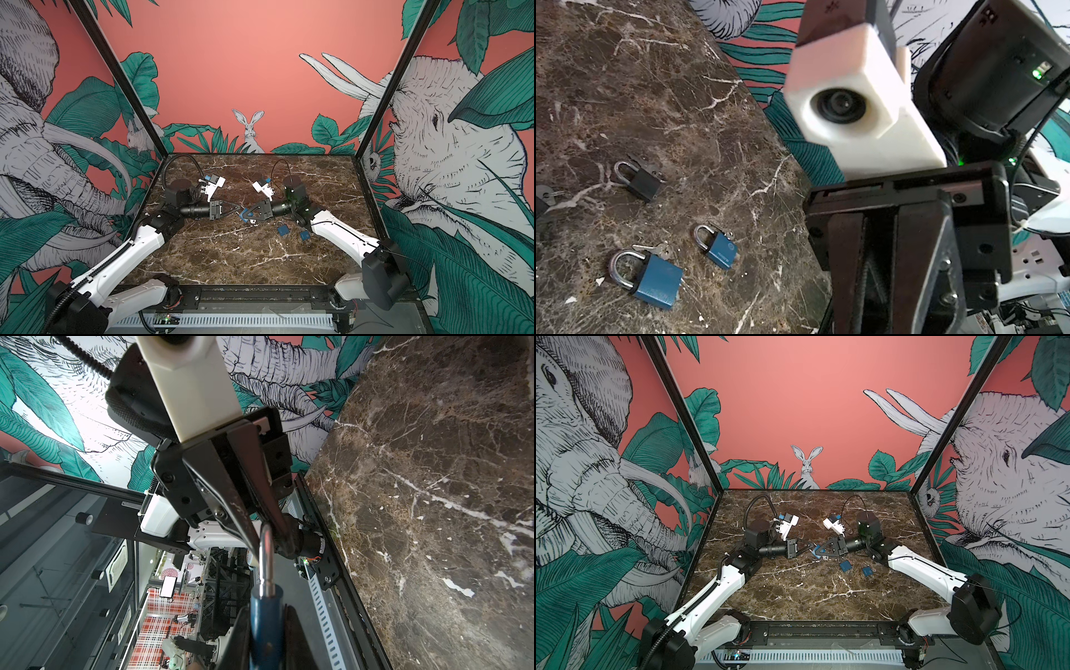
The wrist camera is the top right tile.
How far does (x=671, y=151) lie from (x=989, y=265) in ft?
1.382

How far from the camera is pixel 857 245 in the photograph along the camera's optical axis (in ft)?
0.474

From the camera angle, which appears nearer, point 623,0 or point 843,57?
point 843,57

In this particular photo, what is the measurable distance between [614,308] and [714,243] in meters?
0.135

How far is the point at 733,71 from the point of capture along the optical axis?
0.710m

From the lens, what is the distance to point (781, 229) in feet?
1.867

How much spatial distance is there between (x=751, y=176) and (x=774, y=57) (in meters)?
0.304

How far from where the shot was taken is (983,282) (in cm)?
15.3

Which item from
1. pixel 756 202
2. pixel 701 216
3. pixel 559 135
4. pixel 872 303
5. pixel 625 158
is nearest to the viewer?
pixel 872 303

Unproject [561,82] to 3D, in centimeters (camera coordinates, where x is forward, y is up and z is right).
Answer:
(39.9, 8.7, -27.2)

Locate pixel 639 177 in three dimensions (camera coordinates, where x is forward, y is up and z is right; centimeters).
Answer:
(39.5, -1.3, -18.9)

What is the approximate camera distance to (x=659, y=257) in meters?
0.373

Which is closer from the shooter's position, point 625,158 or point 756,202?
point 625,158

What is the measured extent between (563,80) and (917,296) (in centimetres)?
44.5

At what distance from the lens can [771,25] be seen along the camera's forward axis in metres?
0.746

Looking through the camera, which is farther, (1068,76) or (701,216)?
(701,216)

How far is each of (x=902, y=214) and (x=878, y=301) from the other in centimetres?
3.7

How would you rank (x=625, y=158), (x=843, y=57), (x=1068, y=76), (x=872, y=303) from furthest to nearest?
(x=625, y=158) > (x=1068, y=76) > (x=872, y=303) > (x=843, y=57)

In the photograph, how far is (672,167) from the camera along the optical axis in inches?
18.03

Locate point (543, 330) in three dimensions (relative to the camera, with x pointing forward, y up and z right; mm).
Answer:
(267, -125, -209)

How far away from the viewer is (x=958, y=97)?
7.74 inches

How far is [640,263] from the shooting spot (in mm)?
354

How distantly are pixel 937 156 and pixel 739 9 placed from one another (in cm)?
70.8
